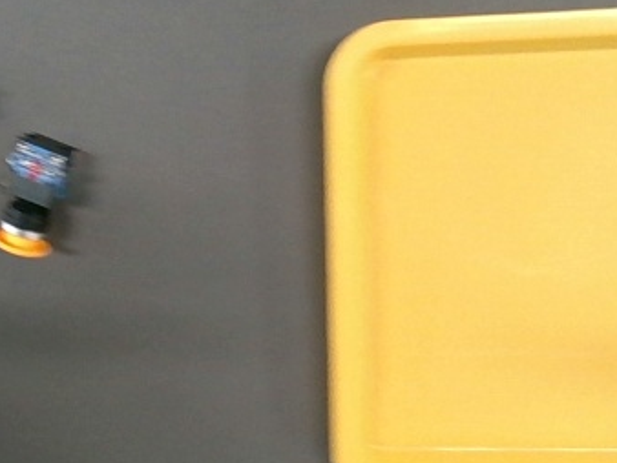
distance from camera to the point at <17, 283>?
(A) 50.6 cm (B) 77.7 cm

A

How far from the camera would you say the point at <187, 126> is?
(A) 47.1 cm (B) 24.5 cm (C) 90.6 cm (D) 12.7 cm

A

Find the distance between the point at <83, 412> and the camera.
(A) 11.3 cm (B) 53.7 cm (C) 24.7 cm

B

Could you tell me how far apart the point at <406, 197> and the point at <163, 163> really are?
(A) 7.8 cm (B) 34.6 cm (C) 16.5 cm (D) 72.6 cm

C

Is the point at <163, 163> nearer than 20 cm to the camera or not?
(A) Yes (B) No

B

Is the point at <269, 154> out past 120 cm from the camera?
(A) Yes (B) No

B

